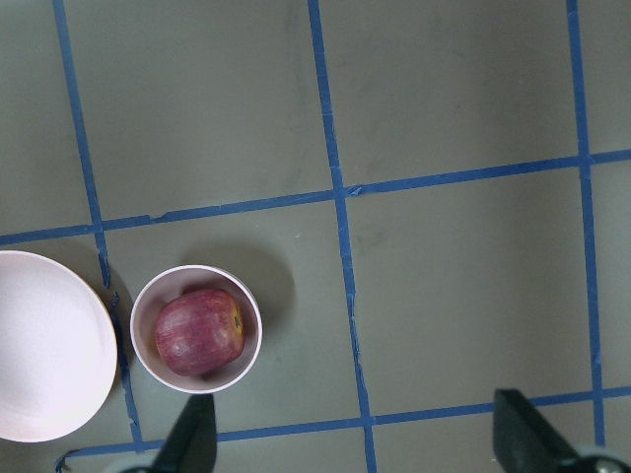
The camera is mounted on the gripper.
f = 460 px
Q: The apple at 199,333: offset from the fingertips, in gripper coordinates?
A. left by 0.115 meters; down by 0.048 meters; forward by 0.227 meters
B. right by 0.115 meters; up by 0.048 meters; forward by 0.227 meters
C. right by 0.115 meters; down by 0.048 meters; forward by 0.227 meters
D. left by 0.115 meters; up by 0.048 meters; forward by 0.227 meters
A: A. left by 0.115 meters; down by 0.048 meters; forward by 0.227 meters
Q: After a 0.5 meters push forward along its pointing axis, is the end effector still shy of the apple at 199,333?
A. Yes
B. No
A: B. No
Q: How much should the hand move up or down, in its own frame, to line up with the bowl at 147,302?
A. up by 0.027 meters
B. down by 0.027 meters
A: B. down by 0.027 meters
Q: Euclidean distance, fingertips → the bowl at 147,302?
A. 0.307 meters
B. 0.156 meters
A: A. 0.307 meters
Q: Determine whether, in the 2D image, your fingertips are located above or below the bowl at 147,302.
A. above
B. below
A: B. below
